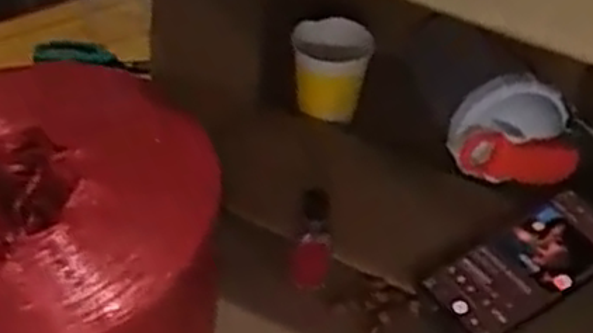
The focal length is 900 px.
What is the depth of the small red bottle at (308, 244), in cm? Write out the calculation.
Endpoints: (322, 189), (304, 288)
Real size ≈ 7.3 cm
Size in pixels = √((322 − 304)² + (288 − 189)²) = 101 px
Distance = focal length × real size / size in pixels = 900 × 7.3 / 101 = 65.0 cm
